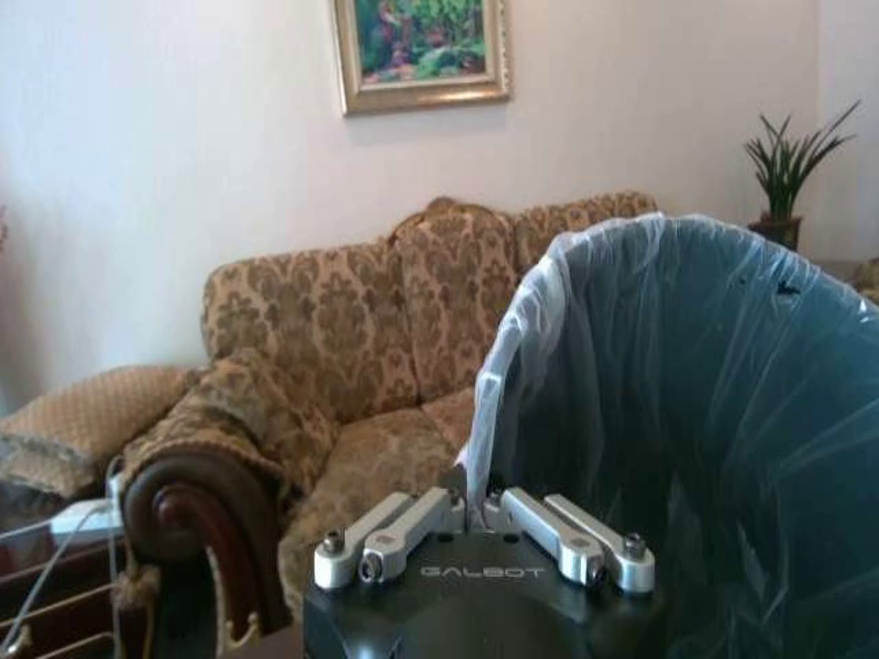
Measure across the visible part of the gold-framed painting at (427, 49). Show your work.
Real size ≈ 78.0 cm
Endpoints: (337, 57), (506, 43)
Apparent size = sqrt((506 - 337)^2 + (57 - 43)^2) = 170 px
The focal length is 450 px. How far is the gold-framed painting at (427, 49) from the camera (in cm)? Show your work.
Depth = focal length * real size / apparent size = 450 * 78.0 / 170 = 206.5 cm
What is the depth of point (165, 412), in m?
1.447
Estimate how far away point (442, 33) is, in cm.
201.0
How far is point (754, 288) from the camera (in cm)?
25.3
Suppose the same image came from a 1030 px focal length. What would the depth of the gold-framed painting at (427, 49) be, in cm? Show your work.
Depth = focal length * real size / apparent size = 1030 * 78.0 / 170 = 472.6 cm
